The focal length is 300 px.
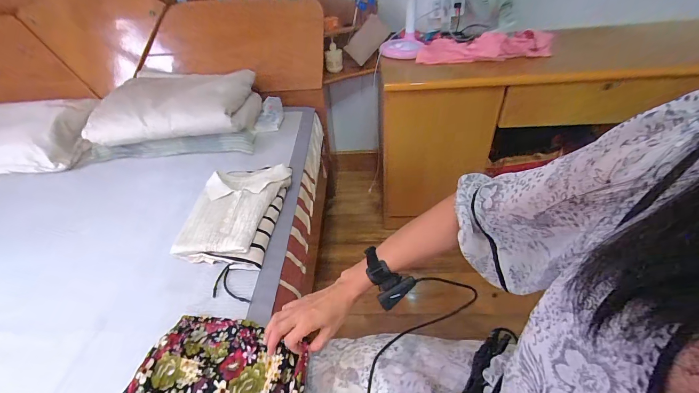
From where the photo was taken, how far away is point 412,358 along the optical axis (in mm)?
524

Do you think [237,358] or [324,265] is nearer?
[237,358]

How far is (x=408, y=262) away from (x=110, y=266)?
2.309ft

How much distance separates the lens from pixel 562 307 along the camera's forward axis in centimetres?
23.9

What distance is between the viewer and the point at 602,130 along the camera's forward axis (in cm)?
117.9

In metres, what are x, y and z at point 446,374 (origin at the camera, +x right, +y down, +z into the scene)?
(0.157, 0.287, 0.493)

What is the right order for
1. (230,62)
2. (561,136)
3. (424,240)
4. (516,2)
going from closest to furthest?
1. (424,240)
2. (516,2)
3. (561,136)
4. (230,62)

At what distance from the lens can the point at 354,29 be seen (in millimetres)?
1268

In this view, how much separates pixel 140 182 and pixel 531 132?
1.429m

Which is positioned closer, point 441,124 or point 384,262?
point 384,262

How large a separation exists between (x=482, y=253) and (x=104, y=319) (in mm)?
745

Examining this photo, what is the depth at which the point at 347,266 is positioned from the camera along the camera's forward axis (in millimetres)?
1312

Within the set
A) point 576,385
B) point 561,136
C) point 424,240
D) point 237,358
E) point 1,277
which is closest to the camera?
point 576,385

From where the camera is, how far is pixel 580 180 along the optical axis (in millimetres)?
263

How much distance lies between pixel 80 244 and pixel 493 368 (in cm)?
95.8

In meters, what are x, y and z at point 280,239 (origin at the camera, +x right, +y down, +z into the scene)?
(-0.173, 0.108, 0.764)

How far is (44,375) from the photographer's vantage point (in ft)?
1.819

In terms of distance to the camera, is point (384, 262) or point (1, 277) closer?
point (384, 262)

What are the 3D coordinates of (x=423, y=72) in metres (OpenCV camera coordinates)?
(0.268, -0.448, 1.107)

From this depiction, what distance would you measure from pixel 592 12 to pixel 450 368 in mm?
1374

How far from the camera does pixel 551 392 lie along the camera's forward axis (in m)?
0.228

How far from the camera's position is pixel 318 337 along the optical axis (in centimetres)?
51.5

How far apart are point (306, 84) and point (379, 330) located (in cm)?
118.3
